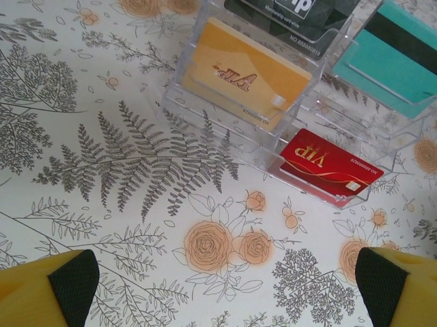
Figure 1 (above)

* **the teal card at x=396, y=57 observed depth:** 8 inches
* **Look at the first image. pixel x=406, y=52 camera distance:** 8 inches
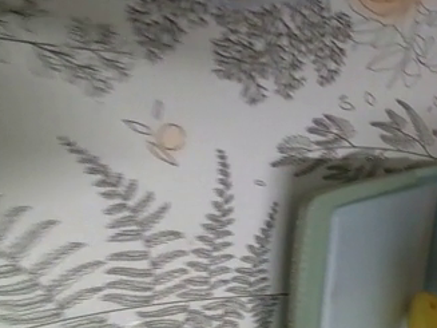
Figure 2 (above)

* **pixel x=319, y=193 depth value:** 7 inches
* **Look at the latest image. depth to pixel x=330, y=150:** 7 inches
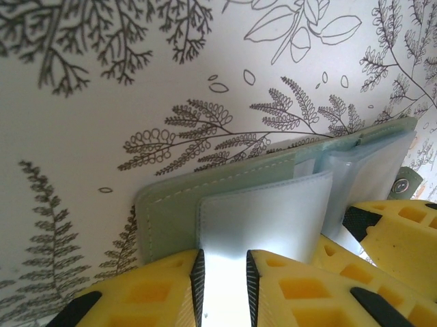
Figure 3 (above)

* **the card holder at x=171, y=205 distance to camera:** 3 inches
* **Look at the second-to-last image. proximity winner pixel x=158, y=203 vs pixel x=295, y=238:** Pixel x=158, y=203
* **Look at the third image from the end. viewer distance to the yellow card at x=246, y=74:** 8 inches
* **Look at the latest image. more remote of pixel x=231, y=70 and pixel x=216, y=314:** Pixel x=216, y=314
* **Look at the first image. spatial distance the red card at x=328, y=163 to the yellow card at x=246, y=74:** 4 inches
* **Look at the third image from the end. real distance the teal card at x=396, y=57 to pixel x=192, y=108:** 7 inches
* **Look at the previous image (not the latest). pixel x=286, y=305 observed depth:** 7 inches
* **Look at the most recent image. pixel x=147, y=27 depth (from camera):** 2 inches
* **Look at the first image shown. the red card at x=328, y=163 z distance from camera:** 9 inches
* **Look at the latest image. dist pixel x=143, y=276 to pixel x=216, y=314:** 2 inches
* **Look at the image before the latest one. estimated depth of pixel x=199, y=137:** 6 inches
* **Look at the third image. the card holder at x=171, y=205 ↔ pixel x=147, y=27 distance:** 2 inches
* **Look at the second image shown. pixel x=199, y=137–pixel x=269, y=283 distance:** 2 inches
